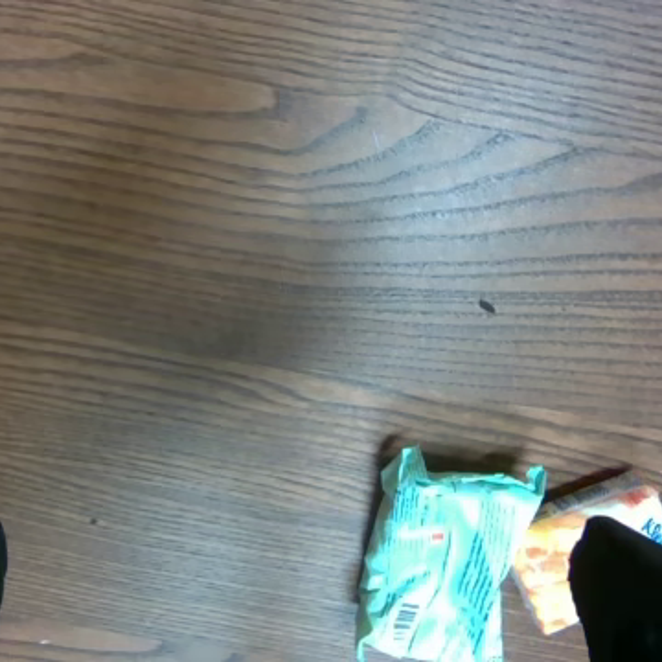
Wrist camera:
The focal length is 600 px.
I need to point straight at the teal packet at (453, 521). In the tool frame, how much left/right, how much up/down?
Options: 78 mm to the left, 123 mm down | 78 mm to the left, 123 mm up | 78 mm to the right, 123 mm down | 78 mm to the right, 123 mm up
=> 78 mm to the right, 123 mm down
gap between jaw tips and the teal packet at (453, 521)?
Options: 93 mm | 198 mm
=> 198 mm
